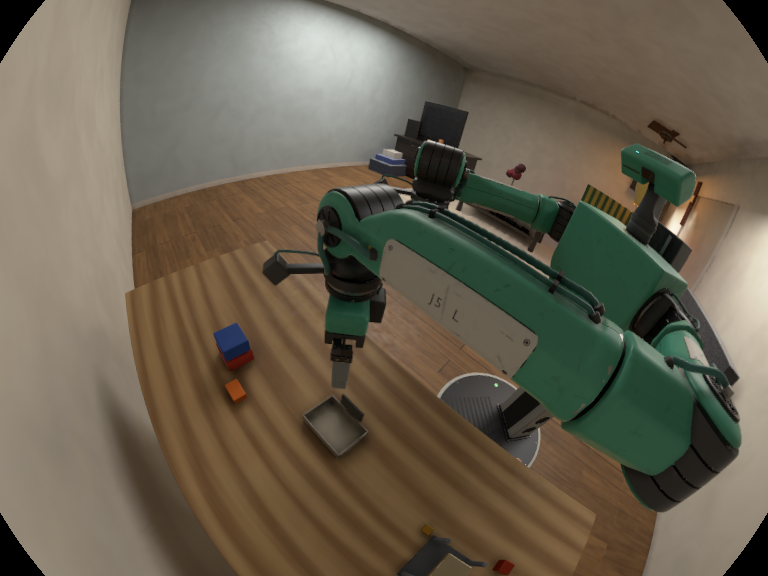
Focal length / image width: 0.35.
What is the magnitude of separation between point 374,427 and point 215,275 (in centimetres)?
57.7

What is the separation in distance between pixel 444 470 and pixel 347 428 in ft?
0.623

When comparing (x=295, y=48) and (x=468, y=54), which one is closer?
(x=295, y=48)

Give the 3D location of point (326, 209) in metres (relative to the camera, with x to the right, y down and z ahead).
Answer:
(-0.053, -0.072, 0.236)

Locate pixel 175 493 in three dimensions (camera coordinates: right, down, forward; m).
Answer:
(-0.678, 0.668, 0.494)

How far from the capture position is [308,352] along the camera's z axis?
537 millimetres

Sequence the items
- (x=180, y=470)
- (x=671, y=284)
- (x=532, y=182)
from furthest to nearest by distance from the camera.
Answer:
(x=532, y=182), (x=671, y=284), (x=180, y=470)

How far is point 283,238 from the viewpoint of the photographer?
2338 mm

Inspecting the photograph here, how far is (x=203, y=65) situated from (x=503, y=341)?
156.39 inches

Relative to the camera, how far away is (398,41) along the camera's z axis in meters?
3.521

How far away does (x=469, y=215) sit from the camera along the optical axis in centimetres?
378.2

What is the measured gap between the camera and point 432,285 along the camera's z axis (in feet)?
0.585

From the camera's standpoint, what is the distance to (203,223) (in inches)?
90.54

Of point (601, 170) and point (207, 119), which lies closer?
point (207, 119)

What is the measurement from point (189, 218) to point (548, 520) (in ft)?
11.143

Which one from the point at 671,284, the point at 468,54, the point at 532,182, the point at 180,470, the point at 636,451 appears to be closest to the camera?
the point at 636,451

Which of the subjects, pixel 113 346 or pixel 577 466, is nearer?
pixel 113 346

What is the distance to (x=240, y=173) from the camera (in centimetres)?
330.3

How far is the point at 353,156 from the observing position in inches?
185.25

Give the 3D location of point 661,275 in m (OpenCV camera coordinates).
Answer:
(0.524, -0.024, 0.311)

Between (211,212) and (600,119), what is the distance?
740.7 centimetres

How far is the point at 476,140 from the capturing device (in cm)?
604.2

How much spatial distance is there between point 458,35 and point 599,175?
4190mm
